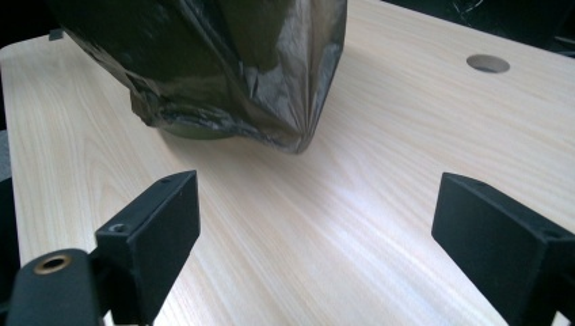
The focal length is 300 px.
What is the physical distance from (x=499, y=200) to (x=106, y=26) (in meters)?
0.228

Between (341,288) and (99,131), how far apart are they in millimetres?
297

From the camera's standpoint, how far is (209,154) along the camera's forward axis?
0.286m

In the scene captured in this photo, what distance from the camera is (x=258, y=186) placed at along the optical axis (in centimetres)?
25.4

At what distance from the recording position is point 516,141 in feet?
0.901

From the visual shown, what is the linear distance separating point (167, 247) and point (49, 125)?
36.0 cm

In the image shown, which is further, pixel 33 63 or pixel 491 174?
pixel 33 63

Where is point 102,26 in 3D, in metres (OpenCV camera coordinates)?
(-0.120, -0.088, 0.190)

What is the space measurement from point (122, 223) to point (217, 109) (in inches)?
6.33

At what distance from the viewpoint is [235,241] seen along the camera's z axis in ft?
0.720

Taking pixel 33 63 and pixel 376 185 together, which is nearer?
pixel 376 185

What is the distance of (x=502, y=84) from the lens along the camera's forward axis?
1.118 feet

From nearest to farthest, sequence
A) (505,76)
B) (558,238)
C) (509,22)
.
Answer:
(558,238), (505,76), (509,22)

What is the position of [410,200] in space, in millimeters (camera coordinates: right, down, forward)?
(99, 30, 236)

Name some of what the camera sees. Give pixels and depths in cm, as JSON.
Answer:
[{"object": "bag", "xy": [223, 75], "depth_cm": 19.0}]

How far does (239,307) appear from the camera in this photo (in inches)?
7.34

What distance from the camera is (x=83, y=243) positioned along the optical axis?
22.4 centimetres

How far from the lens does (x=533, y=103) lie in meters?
0.313
